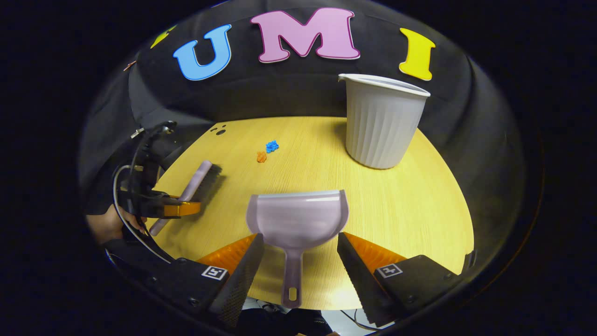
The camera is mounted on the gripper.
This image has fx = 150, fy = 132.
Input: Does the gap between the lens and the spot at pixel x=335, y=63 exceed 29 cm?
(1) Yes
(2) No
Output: (1) Yes
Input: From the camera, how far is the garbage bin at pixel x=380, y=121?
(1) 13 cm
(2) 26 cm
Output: (2) 26 cm
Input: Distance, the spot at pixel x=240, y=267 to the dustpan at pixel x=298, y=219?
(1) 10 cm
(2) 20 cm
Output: (2) 20 cm
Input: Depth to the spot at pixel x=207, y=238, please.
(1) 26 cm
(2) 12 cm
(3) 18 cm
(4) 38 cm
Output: (1) 26 cm
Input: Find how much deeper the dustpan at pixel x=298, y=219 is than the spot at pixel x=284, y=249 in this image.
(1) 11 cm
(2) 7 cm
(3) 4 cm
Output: (3) 4 cm
